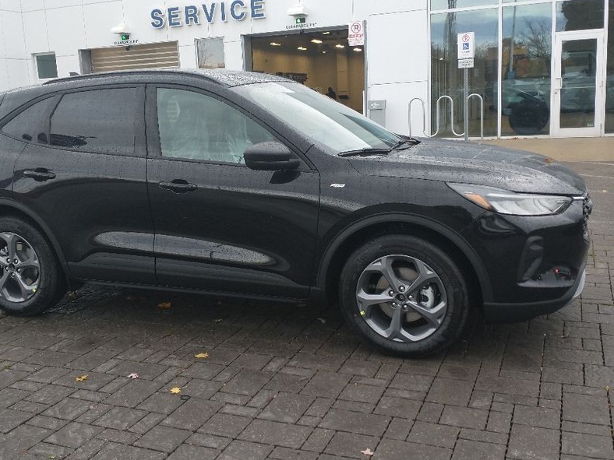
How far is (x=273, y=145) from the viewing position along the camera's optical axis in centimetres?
446

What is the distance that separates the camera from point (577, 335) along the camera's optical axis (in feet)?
15.5

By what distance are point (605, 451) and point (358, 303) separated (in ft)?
5.35

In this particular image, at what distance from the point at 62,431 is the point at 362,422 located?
1.51 m

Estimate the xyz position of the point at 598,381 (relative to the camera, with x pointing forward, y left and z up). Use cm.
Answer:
(402, -159, -83)

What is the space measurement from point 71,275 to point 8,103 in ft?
4.76

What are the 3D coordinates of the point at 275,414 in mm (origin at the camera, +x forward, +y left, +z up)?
(3764, 164, -954)

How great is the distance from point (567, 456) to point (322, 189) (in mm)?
2016

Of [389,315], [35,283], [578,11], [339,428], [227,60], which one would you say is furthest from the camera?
[227,60]

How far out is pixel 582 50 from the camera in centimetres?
1806

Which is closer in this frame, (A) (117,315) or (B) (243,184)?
(B) (243,184)

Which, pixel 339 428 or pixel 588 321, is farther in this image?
pixel 588 321

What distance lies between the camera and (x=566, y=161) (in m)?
14.3

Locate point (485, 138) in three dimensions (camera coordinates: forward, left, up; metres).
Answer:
(19.11, -4.67, 2.41)

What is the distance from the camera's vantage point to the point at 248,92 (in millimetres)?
4860

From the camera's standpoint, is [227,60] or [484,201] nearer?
[484,201]

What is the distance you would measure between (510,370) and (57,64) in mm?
25393

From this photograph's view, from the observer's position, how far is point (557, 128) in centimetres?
1852

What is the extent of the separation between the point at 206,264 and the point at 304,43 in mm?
26227

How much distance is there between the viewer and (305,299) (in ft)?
15.1

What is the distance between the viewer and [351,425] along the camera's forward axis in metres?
3.62

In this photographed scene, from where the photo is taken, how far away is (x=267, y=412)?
379 cm

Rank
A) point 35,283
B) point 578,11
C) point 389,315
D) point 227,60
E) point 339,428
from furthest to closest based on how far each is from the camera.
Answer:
point 227,60
point 578,11
point 35,283
point 389,315
point 339,428
